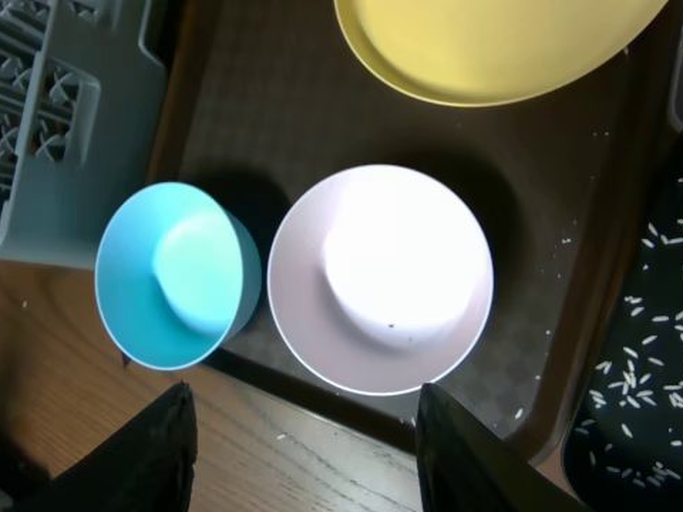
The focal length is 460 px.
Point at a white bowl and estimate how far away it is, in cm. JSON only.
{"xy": [382, 270], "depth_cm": 28.1}
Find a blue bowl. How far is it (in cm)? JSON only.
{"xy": [179, 270], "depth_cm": 34.6}
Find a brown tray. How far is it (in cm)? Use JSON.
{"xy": [281, 114], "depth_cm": 32.1}
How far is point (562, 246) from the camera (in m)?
0.247
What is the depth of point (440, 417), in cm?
8.5
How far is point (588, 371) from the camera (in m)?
0.238
